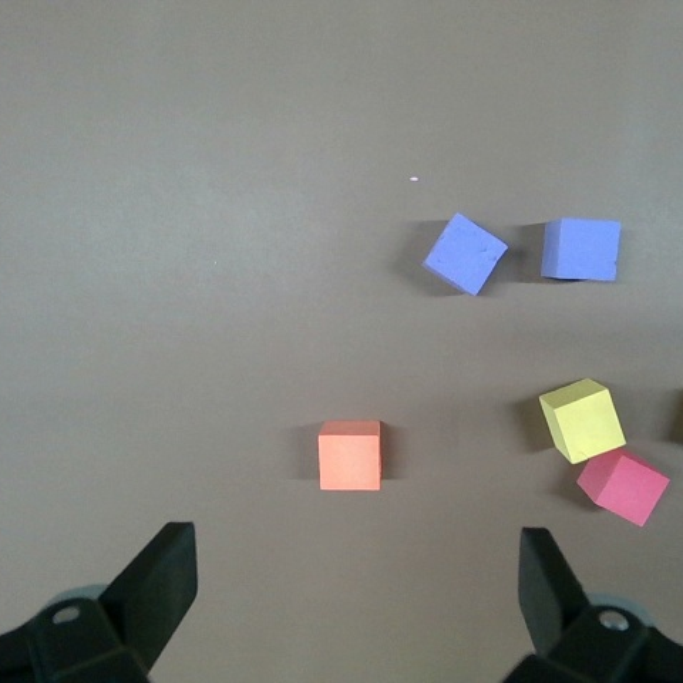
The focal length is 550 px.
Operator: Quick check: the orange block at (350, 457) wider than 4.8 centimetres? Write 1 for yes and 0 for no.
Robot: 1
